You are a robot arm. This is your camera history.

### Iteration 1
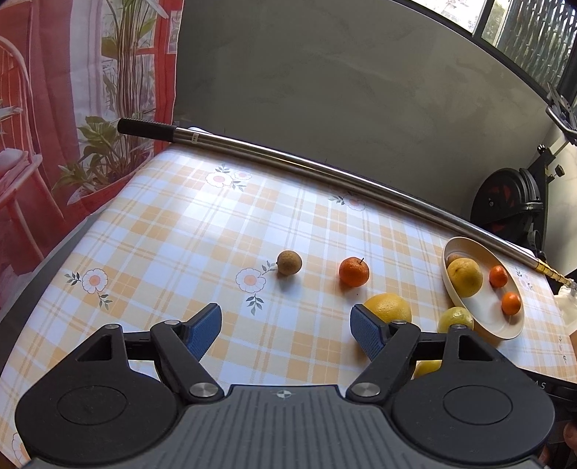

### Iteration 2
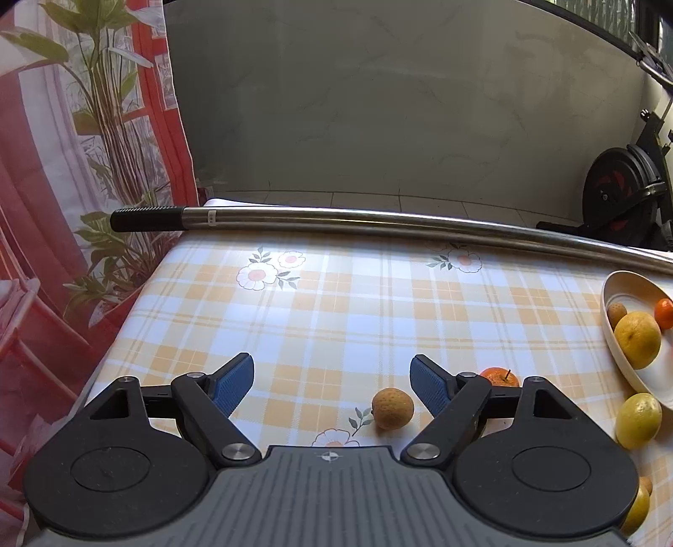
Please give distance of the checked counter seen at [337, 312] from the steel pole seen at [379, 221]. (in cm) around 11.9 cm
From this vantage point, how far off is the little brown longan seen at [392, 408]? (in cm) around 17.9 cm
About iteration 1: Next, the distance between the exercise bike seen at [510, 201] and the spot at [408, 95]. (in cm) around 72.9 cm
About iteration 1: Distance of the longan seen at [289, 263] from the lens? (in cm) around 28.7 cm
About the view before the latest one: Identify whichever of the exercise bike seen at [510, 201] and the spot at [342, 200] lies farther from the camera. the exercise bike seen at [510, 201]
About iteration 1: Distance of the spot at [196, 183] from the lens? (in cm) around 37.1 cm
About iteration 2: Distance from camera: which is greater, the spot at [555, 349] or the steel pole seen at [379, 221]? the steel pole seen at [379, 221]
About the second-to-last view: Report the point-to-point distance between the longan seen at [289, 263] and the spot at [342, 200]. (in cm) around 18.6 cm
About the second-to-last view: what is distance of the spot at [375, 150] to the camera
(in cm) around 138.5 cm
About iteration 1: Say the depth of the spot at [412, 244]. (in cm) around 39.7 cm
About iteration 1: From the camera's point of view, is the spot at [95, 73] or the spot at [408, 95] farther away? the spot at [408, 95]
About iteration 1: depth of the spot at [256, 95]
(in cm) around 128.7 cm
